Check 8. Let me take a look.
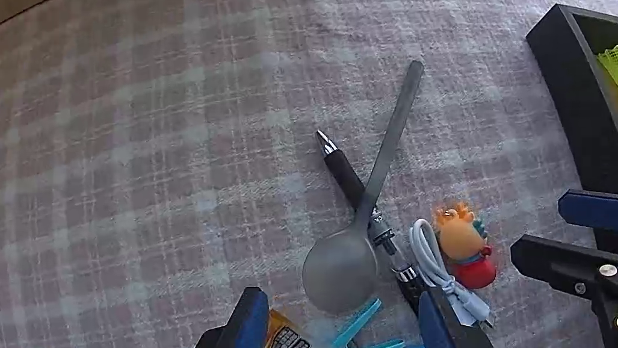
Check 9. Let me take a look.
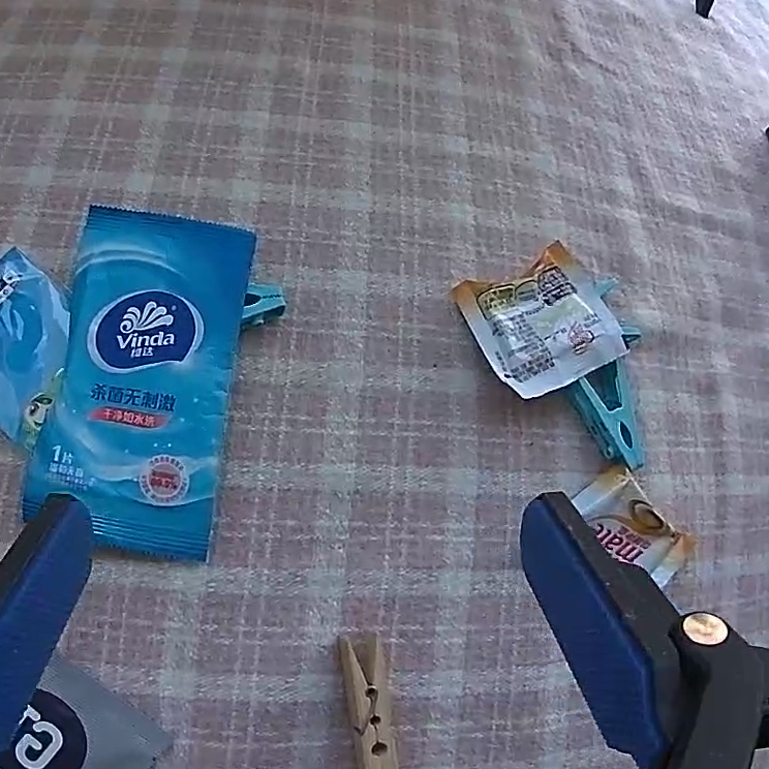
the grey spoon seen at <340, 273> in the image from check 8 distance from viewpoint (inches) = 7.9
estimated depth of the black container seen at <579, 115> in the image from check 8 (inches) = 9.0
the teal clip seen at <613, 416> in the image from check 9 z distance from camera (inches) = 9.5
